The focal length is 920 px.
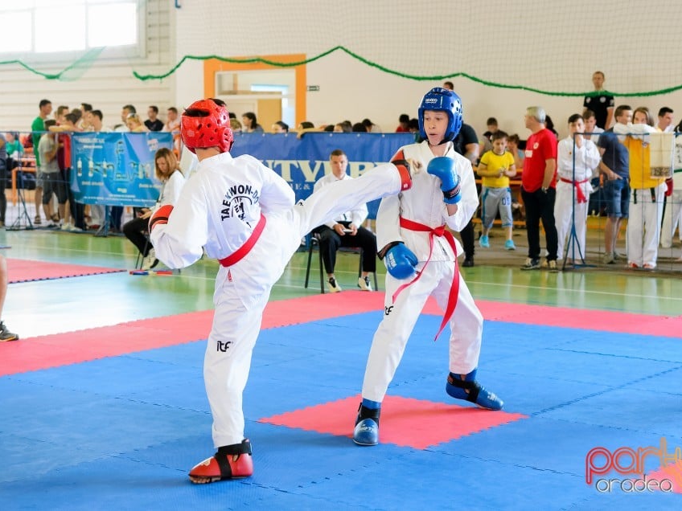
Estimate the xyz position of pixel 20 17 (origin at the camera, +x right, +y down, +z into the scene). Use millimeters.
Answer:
(-7588, -5645, 21747)

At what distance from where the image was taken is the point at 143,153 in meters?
13.3

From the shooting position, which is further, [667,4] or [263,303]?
[667,4]

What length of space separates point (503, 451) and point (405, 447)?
0.46m

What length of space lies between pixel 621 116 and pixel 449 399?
282 inches

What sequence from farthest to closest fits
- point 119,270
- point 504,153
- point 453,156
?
point 504,153, point 119,270, point 453,156

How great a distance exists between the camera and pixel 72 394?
5.38 m

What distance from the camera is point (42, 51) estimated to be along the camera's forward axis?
21424mm

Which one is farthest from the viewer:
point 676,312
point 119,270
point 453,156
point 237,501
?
point 119,270

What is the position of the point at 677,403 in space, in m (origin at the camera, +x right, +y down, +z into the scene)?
(1.89, 0.83, 5.19)

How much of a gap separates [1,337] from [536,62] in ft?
35.7

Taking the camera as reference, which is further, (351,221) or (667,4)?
(667,4)

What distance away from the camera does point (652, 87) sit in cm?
1424

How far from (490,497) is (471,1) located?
1337cm

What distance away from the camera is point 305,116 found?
18151 mm

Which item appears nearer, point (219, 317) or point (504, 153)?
point (219, 317)

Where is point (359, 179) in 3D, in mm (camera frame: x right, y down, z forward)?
(92, -371, 4493)

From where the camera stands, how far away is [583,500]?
373 cm

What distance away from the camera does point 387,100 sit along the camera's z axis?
17086 mm

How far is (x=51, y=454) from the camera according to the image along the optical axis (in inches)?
170

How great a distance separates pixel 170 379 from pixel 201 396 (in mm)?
468

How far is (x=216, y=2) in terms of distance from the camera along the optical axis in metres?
18.9

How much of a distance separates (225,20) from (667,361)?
14.5 meters
